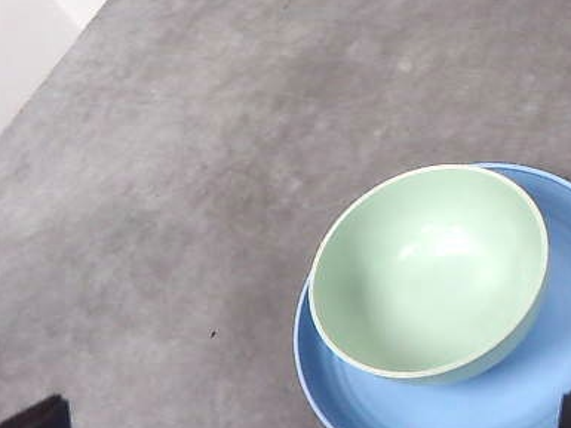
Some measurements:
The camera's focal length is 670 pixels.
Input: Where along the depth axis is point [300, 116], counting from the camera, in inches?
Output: 22.8 inches
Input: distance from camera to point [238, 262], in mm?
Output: 514 millimetres
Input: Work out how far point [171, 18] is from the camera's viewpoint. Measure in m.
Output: 0.793 metres
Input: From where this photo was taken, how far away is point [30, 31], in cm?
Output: 132.1 centimetres
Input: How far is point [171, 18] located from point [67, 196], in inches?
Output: 9.9 inches
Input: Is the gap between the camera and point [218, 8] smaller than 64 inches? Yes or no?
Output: Yes
